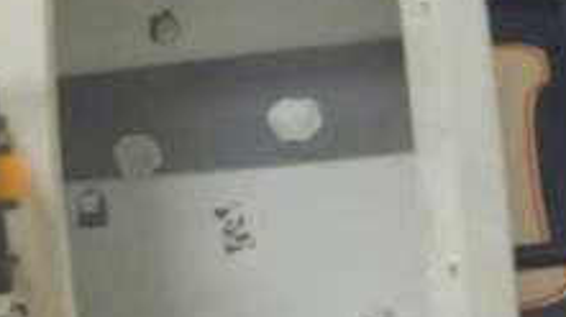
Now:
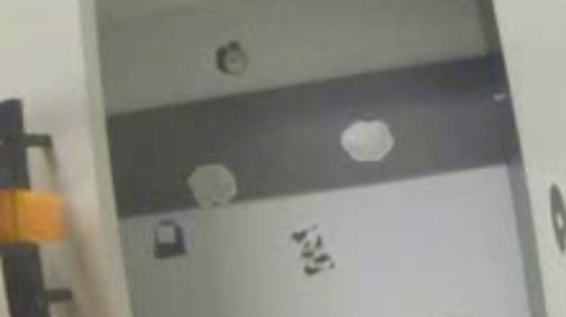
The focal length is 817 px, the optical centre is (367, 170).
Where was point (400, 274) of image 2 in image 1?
[322, 259]
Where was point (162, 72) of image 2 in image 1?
[97, 39]
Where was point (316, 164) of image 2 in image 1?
[241, 141]
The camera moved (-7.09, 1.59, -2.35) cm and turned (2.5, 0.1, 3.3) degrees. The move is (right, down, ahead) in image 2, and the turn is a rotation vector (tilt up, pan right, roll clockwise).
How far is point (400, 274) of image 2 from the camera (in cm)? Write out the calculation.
In image 1: (322, 259)
Lens distortion: too large to triangulate
Estimated depth ~ 78.4 cm
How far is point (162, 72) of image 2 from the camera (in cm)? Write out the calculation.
In image 1: (97, 39)
Lens distortion: too large to triangulate
Estimated depth ~ 80.1 cm
